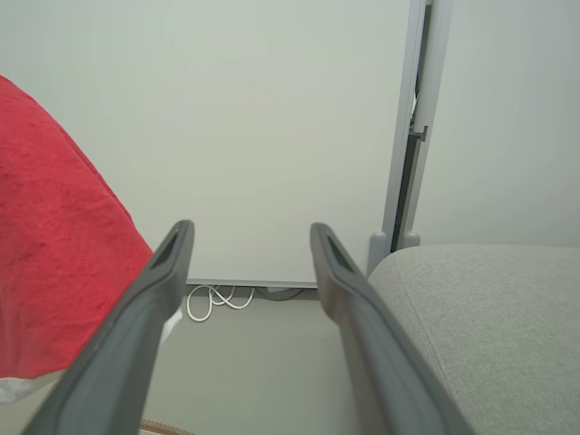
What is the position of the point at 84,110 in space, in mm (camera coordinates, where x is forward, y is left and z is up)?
(651, 495, 260)

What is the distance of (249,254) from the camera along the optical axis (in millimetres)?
815

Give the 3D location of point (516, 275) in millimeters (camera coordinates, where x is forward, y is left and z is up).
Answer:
(405, -288, -74)

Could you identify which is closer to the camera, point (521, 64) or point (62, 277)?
point (62, 277)

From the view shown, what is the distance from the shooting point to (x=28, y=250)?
14.0cm

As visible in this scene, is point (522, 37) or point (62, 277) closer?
point (62, 277)

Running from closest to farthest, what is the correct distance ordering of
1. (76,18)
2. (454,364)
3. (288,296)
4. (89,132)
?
(454,364)
(76,18)
(89,132)
(288,296)

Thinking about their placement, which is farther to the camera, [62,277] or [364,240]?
[364,240]

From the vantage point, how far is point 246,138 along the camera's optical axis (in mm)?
684

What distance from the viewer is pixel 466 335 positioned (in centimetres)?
32.5

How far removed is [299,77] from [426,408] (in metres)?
0.667

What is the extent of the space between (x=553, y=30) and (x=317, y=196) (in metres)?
0.565

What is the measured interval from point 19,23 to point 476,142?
1061 millimetres

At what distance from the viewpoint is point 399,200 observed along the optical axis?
765 mm

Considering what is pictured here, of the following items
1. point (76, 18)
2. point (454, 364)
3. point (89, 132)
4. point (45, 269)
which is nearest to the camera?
point (45, 269)

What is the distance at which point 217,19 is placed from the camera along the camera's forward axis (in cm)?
58.3

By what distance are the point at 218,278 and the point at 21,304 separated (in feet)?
2.368

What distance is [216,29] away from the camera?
592 mm

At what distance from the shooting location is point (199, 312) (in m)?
0.831

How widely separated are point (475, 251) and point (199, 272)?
0.660 m

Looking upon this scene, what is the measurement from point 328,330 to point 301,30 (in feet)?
2.329

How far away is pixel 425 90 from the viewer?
65.3 centimetres

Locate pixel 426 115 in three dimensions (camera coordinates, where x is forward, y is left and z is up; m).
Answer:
(0.672, -0.292, 0.221)
